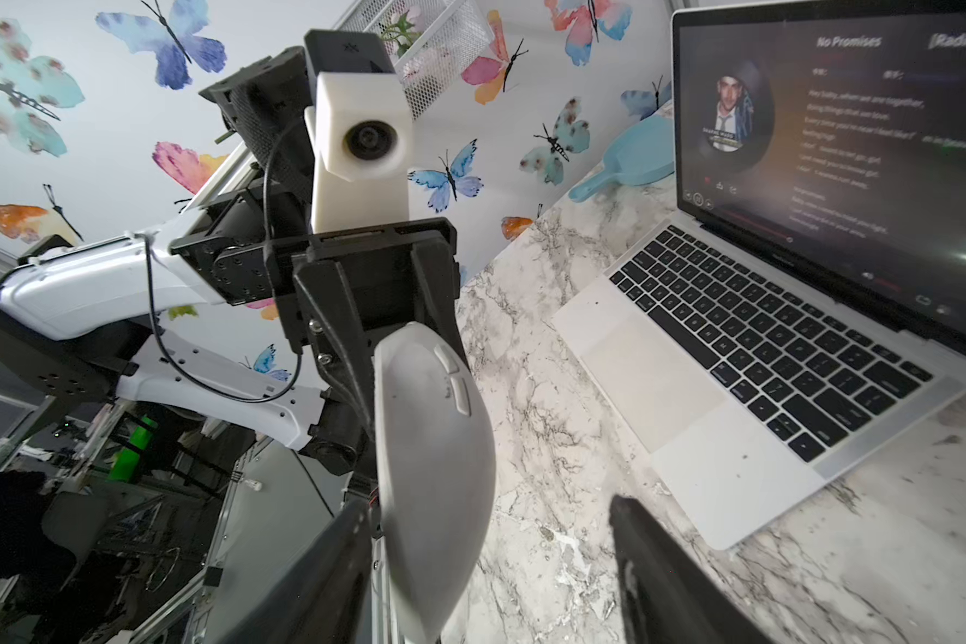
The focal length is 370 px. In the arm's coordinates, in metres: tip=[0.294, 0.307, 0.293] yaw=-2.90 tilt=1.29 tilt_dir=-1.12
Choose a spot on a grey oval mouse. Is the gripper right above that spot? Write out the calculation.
Grey oval mouse: pixel (433, 472)
Going straight down, the gripper lands at: (713, 634)
Offset right in the picture ≈ -0.014 m
Offset up in the picture ≈ 0.014 m
Picture right, in the arm's axes = (cos(yaw), sin(yaw)) = (cos(-2.90), sin(-2.90)) = (-0.971, -0.239)
Picture up, in the arm's axes = (-sin(yaw), cos(yaw)) = (0.239, -0.971)
Move = offset right * picture right + offset up * picture up = -0.014 * (-0.971, -0.239) + 0.014 * (0.239, -0.971) = (0.017, -0.010) m
New position = tip + move = (0.294, 0.307) + (0.017, -0.010) = (0.311, 0.297) m
Distance to move = sqrt(0.017^2 + (-0.010)^2) = 0.01972 m
Lined up (within 0.02 m)? 0.01972 < 0.02, so yes
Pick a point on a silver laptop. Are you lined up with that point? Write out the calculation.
Silver laptop: pixel (750, 329)
Going straight down, the gripper lands at: (713, 634)
Offset right in the picture ≈ 0.115 m
Offset up in the picture ≈ 0.205 m
Picture right, in the arm's axes = (cos(yaw), sin(yaw)) = (cos(-2.90), sin(-2.90)) = (-0.971, -0.239)
Picture up, in the arm's axes = (-sin(yaw), cos(yaw)) = (0.239, -0.971)
Move = offset right * picture right + offset up * picture up = 0.115 * (-0.971, -0.239) + 0.205 * (0.239, -0.971) = (-0.063, -0.227) m
New position = tip + move = (0.294, 0.307) + (-0.063, -0.227) = (0.231, 0.080) m
Distance to move = sqrt((-0.063)^2 + (-0.227)^2) = 0.236 m
Lined up (within 0.02 m)? 0.236 >= 0.02, so no
